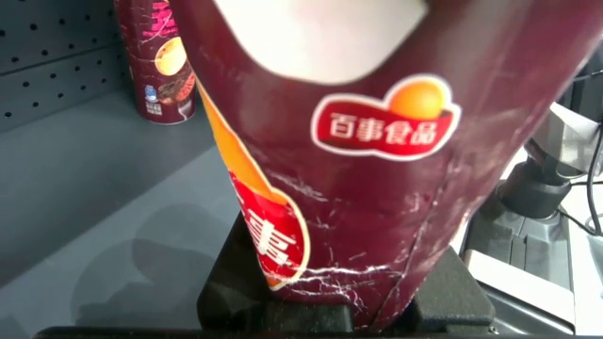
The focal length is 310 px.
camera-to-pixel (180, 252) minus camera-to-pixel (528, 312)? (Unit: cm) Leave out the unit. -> -12.4
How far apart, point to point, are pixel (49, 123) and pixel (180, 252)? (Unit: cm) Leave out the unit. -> 20.6
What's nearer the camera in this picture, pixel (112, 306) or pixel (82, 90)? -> pixel (112, 306)
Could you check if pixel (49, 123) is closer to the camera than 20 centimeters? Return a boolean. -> false
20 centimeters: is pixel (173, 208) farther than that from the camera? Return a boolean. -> true
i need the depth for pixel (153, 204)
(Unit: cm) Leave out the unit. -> 28.6
